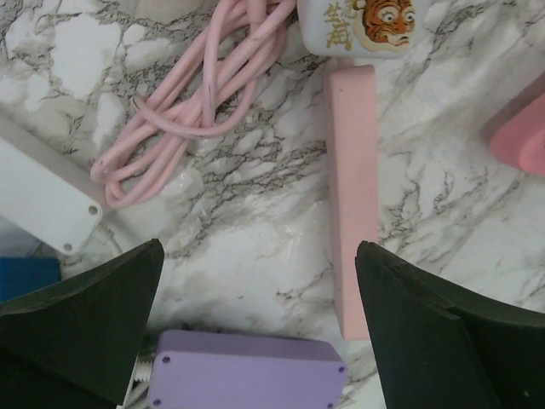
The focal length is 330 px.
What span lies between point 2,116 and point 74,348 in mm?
234

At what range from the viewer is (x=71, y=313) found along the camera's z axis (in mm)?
82

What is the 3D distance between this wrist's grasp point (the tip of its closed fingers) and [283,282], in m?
0.15

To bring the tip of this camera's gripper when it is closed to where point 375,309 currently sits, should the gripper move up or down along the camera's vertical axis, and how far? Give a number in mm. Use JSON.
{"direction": "down", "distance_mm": 18}

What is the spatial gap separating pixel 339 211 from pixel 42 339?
17.9 centimetres

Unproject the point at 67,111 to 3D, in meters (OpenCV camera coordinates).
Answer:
(-0.149, -0.070, 0.238)

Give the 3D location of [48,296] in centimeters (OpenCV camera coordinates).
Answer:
(-5.9, 2.3, 8.6)

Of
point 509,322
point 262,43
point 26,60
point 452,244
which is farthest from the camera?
point 452,244

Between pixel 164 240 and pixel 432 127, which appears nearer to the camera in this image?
pixel 432 127

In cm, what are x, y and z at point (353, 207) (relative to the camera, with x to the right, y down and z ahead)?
(5.2, -0.1, 22.0)

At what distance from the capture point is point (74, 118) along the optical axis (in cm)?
24.0

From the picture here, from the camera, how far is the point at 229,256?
0.914 feet

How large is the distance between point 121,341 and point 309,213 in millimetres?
183

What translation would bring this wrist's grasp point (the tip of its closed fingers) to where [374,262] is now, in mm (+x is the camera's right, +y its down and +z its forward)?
(43, 1, -27)

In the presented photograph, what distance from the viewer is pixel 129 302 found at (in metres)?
0.12

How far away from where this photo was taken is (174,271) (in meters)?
0.28

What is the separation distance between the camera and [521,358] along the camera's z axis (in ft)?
0.18

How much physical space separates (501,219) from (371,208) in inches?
5.40

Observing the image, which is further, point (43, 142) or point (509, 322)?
point (43, 142)

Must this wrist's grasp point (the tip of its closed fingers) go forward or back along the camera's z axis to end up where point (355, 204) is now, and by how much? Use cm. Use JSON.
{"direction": "forward", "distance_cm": 7.1}

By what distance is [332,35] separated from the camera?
6.26 inches

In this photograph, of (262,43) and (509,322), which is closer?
(509,322)

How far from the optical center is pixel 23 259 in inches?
9.29

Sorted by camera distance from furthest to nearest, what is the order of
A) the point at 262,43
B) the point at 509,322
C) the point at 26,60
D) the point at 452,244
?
the point at 452,244 → the point at 26,60 → the point at 262,43 → the point at 509,322

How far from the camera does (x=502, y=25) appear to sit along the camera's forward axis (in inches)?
9.04

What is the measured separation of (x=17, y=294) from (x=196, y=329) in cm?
13.9

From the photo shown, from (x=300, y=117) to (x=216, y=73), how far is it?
0.08 meters
